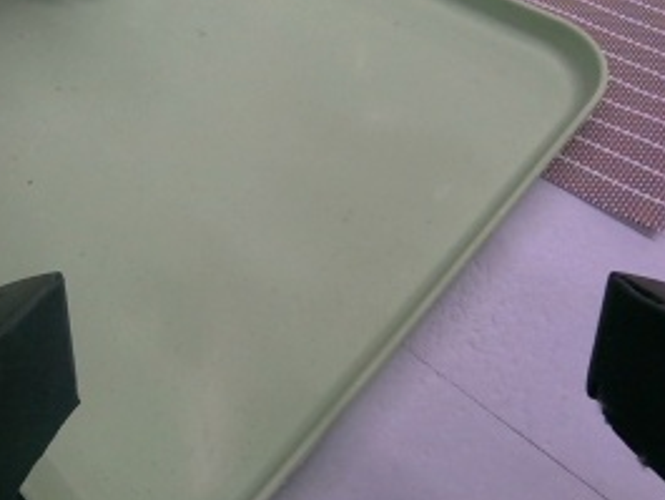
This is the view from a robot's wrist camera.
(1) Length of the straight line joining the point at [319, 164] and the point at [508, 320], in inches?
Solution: 3.6 in.
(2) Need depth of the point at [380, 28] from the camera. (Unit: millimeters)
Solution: 257 mm.
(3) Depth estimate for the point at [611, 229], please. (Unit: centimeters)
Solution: 20.8 cm.
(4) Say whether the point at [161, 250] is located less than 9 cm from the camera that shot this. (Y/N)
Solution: N.
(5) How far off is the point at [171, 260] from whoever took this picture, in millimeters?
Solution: 200 mm.
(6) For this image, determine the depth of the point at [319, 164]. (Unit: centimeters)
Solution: 22.1 cm.
